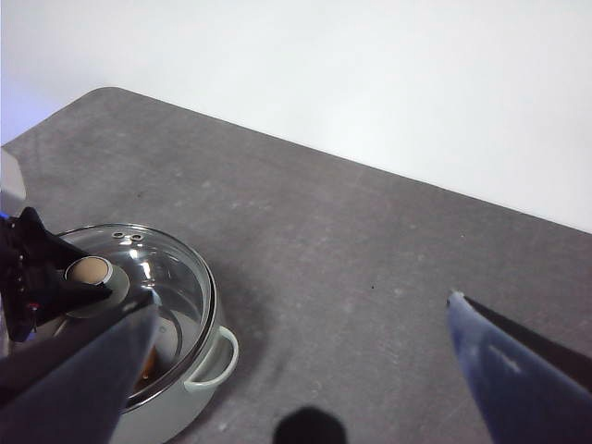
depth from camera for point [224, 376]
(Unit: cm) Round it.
43
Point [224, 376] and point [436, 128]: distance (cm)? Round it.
57
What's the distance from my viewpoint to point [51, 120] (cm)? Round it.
92
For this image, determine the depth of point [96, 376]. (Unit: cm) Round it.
9
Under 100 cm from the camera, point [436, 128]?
Yes.
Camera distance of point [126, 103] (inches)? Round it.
39
